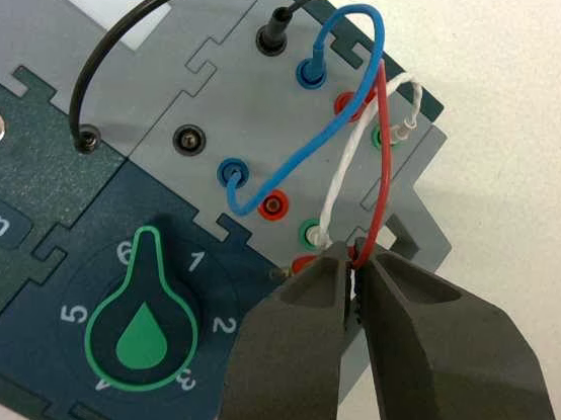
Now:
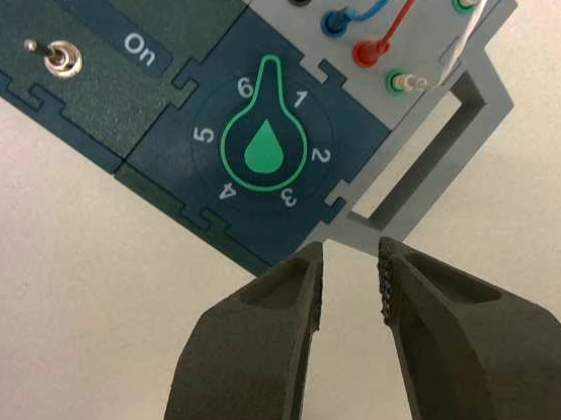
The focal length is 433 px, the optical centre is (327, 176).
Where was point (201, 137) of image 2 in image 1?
[70, 316]
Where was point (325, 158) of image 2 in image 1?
[230, 328]
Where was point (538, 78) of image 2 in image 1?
[485, 187]
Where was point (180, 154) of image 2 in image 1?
[43, 340]
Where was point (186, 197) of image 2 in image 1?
[52, 393]
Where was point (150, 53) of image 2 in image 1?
[3, 221]
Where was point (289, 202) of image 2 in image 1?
[186, 385]
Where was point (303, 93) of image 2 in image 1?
[199, 254]
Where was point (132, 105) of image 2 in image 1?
out of view
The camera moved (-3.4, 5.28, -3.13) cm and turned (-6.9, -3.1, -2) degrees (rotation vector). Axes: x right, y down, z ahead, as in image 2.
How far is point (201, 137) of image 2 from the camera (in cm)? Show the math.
In image 1: (70, 316)
Lens distortion: small
Corrected for the turn = (70, 316) rotated by (6.9, 3.1, 2) degrees = (104, 249)
Parallax in y = 249 − 137 = 112 px
Pixels from centre = 249 − 176 = 73 px
Depth = (focal length × move down − pixels from centre × move ahead) / parallax = (433 × 5.28 − 73 × (-3.13)) / 112 = (2286.24 − (-228.49)) / 112 = 2514.73 / 112 = 22.5 cm
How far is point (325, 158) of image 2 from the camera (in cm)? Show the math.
In image 1: (230, 328)
Lens distortion: small
Corrected for the turn = (230, 328) rotated by (6.9, 3.1, 2) degrees = (253, 267)
Parallax in y = 267 − 158 = 109 px
Pixels from centre = 267 − 176 = 91 px
Depth = (focal length × move down − pixels from centre × move ahead) / parallax = (433 × 5.28 − 91 × (-3.13)) / 109 = (2286.24 − (-284.83)) / 109 = 2571.07 / 109 = 23.6 cm
